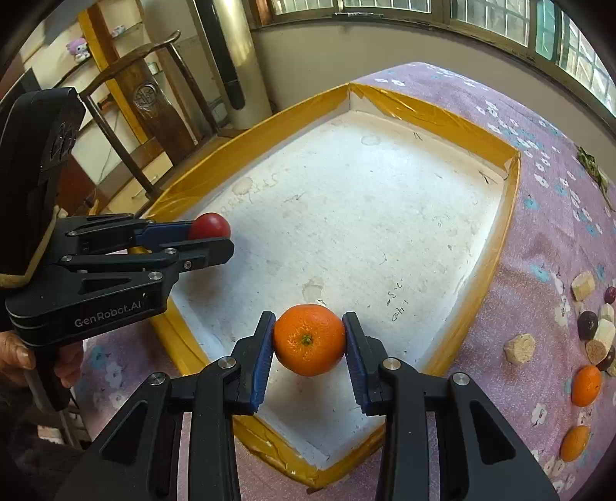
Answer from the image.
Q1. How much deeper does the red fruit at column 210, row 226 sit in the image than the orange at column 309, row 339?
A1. around 2.0 inches

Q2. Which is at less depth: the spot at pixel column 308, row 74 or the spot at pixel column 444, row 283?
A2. the spot at pixel column 444, row 283

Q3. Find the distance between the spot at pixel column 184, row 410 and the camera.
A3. around 2.5 inches

